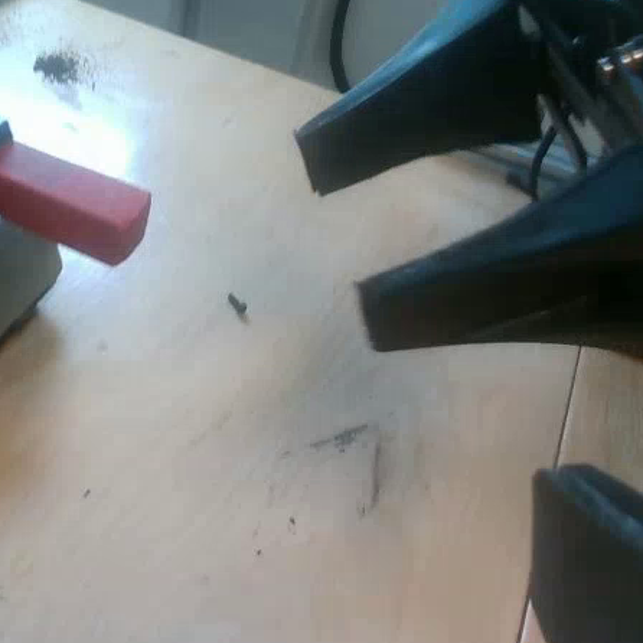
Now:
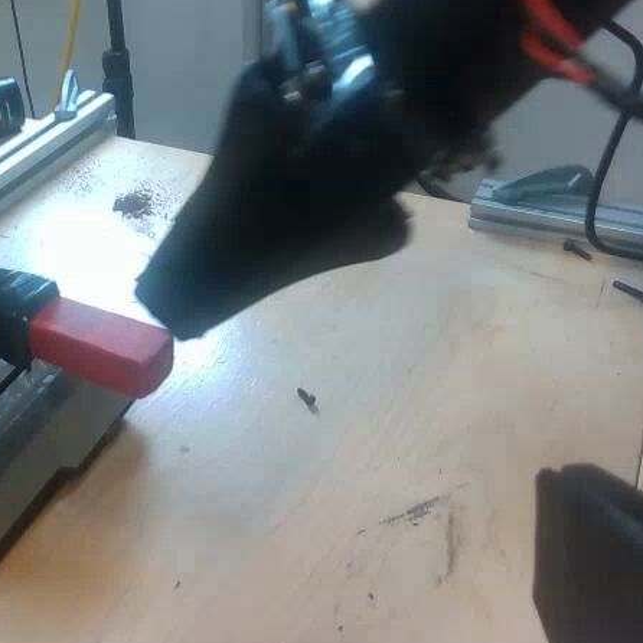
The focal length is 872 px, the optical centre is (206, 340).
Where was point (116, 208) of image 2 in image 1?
[37, 67]
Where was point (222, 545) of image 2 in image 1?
[138, 455]
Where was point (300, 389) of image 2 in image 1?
[231, 295]
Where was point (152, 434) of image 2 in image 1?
[66, 327]
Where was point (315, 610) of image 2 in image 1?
[233, 532]
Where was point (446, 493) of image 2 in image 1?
[374, 421]
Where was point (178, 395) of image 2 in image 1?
[98, 287]
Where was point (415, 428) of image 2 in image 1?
[348, 350]
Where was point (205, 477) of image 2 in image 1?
[123, 380]
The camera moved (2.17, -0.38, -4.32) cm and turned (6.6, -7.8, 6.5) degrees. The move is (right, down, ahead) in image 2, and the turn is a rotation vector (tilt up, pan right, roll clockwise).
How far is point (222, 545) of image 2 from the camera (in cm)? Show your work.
In image 1: (138, 455)
Lens distortion: small
With the camera's turn undone = (138, 455) rotated by (-6.6, 7.8, -6.5) degrees = (276, 559)
Disparity in x = 276 - 222 = 54 px
Pixels from centre = 276 - 206 = 70 px
Depth = (focal length * move right - pixels from centre * move ahead) / disparity = (872 * 2.17 - 70 * (-4.32)) / 54 = (1892.24 - (-302.4)) / 54 = 2194.64 / 54 = 40.6 cm
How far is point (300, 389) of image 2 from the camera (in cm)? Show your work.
In image 1: (231, 295)
Lens distortion: small
With the camera's turn undone = (231, 295) rotated by (-6.6, 7.8, -6.5) degrees = (351, 386)
Disparity in x = 351 - 300 = 51 px
Pixels from centre = 351 - 206 = 145 px
Depth = (focal length * move right - pixels from centre * move ahead) / disparity = (872 * 2.17 - 145 * (-4.32)) / 51 = (1892.24 - (-626.4)) / 51 = 2518.64 / 51 = 49.4 cm
